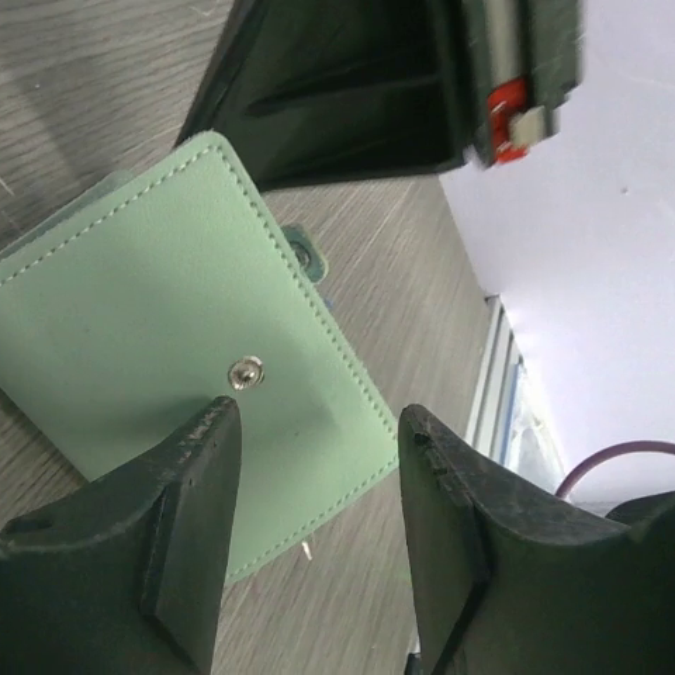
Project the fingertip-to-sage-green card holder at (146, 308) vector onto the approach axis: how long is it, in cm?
around 0.8 centimeters
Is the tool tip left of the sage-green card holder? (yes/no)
no
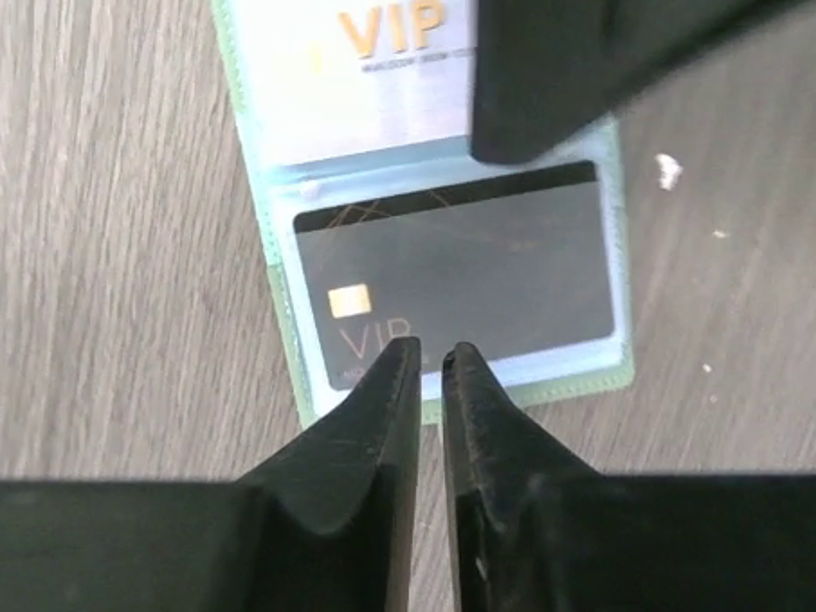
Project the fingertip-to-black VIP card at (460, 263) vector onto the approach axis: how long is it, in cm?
around 5.9 centimeters
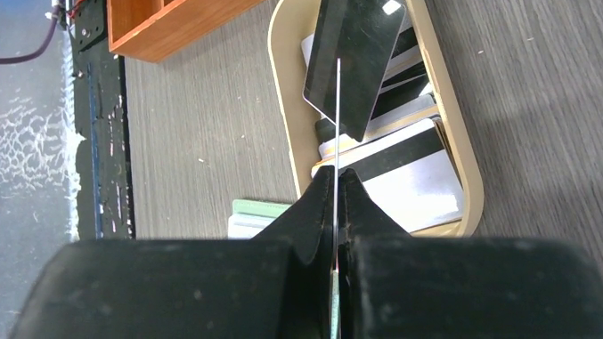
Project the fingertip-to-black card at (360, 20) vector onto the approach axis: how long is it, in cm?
around 8.6 centimeters
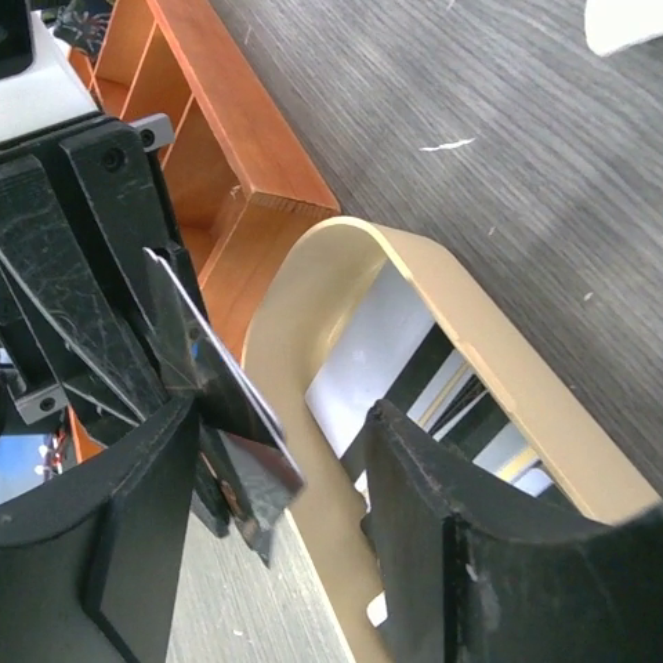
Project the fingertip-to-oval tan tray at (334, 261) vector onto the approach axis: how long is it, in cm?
around 9.2 centimeters
